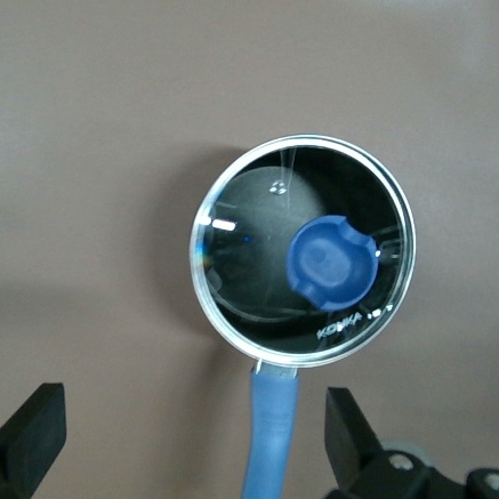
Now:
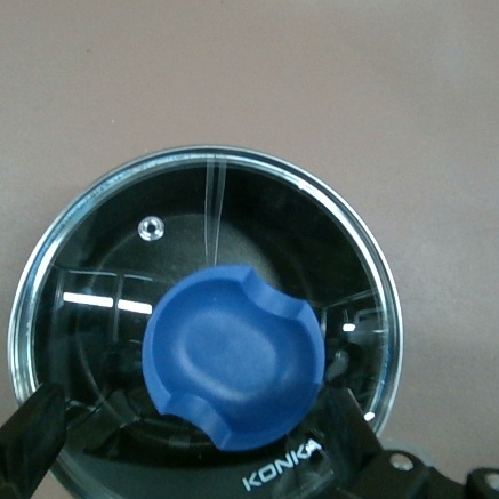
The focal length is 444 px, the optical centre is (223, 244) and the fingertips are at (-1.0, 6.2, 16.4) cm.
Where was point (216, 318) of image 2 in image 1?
[321, 243]
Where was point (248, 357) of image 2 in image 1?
[336, 265]
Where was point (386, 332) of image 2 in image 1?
[404, 257]
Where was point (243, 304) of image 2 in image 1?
[336, 236]
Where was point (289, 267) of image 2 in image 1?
[337, 206]
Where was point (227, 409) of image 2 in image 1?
[324, 290]
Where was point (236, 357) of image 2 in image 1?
[330, 264]
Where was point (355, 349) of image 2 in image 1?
[380, 266]
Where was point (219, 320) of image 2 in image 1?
[323, 245]
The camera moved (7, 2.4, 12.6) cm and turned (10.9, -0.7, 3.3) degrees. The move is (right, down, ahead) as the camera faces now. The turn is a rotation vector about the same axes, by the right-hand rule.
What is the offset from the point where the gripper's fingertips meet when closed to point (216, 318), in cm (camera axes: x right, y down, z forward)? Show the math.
Match in image 1: (321, 243)
Lens distortion: small
Without the rotation = (321, 243) rotated by (-10.9, 0.7, -3.3) degrees = (331, 323)
Shift in x = 331 - 216 = 115 px
Pixels from centre = 331 - 223 = 108 px
Depth = (focal length · move right - pixels from centre · move ahead) / shift = (444 · 7 - 108 · 12.6) / 115 = (3108 - 1360.8) / 115 = 1747.2 / 115 = 15.2 cm
Right of the camera = (x - centre x) · depth / focal length = (216 - 223) · 15.2 / 444 = -0.2 cm
Down from the camera = (y - centre y) · depth / focal length = (318 - 244) · 15.2 / 444 = 2.5 cm
Offset = (right, down, depth) - fingertips = (-0.2, 2.5, 15.2) - (-1.0, 6.2, 16.4) = (0.8, -3.7, -1.2) cm
Between the fingers? no
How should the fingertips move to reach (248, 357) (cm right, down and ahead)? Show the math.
Match in image 1: (336, 265)
Lens distortion: small
Without the rotation = (336, 265) rotated by (-10.9, 0.7, -3.3) degrees = (348, 345)
Shift in x = 348 - 248 = 100 px
Pixels from centre = 348 - 223 = 125 px
Depth = (focal length · move right - pixels from centre · move ahead) / shift = (444 · 7 - 125 · 12.6) / 100 = (3108 - 1575) / 100 = 1533 / 100 = 15.3 cm
Right of the camera = (x - centre x) · depth / focal length = (248 - 223) · 15.3 / 444 = 0.9 cm
Down from the camera = (y - centre y) · depth / focal length = (357 - 244) · 15.3 / 444 = 3.9 cm
Offset = (right, down, depth) - fingertips = (0.9, 3.9, 15.3) - (-1.0, 6.2, 16.4) = (1.9, -2.3, -1.1) cm
Between the fingers? no
